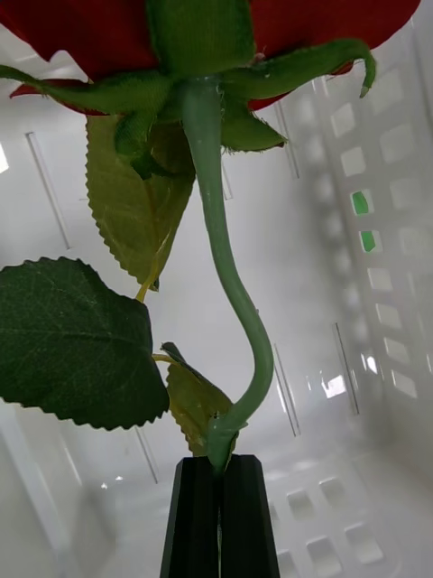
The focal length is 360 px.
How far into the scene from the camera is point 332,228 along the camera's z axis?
0.235 meters

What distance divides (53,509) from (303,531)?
0.158 meters

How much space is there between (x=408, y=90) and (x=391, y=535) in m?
0.239

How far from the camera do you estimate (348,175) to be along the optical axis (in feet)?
0.707

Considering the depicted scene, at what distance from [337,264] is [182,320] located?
0.111 meters

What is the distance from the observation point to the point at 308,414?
0.255m

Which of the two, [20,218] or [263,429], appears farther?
[263,429]

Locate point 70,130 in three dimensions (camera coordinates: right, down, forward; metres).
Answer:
(-0.086, -0.097, 0.214)

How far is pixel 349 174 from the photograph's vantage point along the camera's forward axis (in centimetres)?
21.5

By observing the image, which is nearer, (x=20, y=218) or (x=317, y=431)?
(x=20, y=218)

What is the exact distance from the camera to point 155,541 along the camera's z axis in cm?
24.5

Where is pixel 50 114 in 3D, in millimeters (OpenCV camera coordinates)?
(-98, -107, 213)

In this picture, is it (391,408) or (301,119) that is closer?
(301,119)

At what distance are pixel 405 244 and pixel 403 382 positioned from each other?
0.323ft

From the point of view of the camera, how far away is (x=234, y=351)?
0.797 ft

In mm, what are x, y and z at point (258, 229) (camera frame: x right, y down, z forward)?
(30, -39, 232)

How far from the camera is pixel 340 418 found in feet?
0.844

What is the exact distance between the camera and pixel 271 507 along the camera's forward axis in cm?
24.6

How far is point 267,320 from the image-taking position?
0.241 meters

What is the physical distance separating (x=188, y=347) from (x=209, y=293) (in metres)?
0.039

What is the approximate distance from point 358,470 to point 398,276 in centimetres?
14.6
